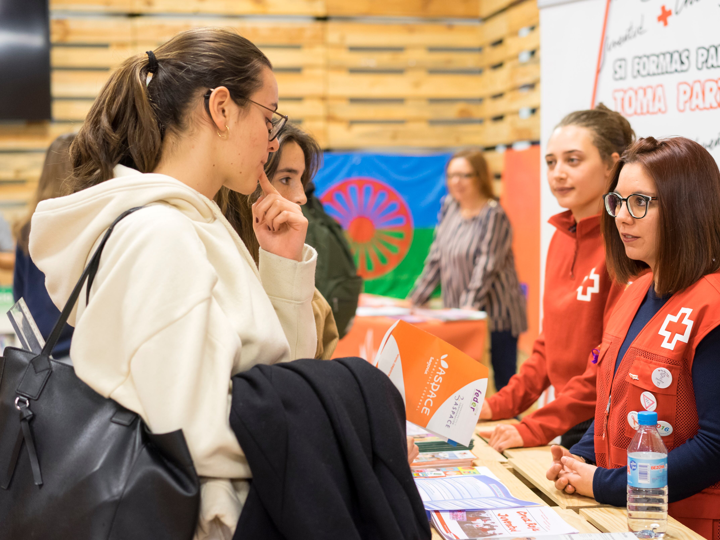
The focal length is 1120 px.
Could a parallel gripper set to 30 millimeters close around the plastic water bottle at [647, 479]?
no

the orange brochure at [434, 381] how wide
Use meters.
My estimate is 0.142 meters.

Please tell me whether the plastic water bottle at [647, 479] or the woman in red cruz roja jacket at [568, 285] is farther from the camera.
The woman in red cruz roja jacket is farther.

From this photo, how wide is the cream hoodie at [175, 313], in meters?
About 0.458 meters, judging by the image.

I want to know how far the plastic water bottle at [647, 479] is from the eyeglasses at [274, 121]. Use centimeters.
They're about 81.3 centimeters apart.

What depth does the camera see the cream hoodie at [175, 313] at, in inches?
Close to 57.9 inches.

